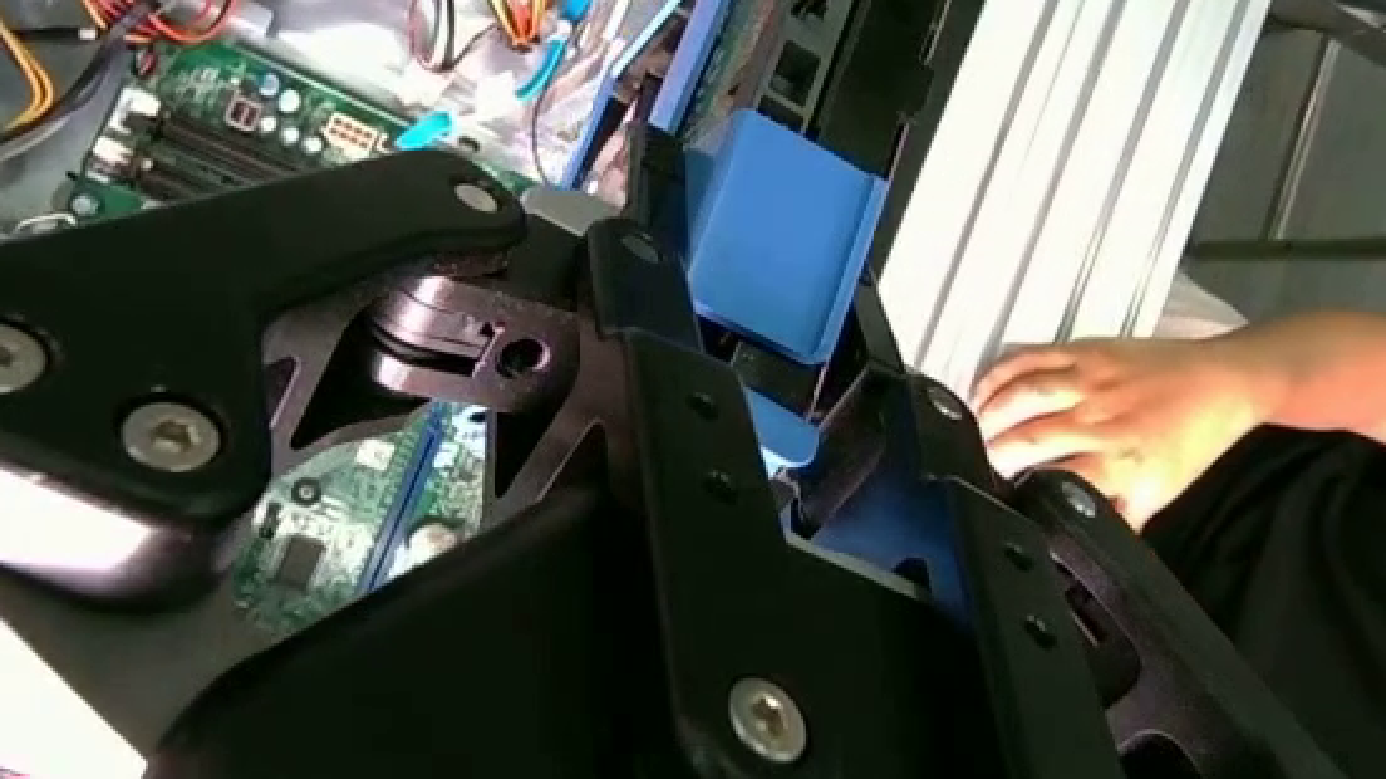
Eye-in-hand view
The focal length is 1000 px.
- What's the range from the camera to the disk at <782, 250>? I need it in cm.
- Close to 14.2 centimeters.
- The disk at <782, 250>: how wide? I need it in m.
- Best guess: 0.027 meters.
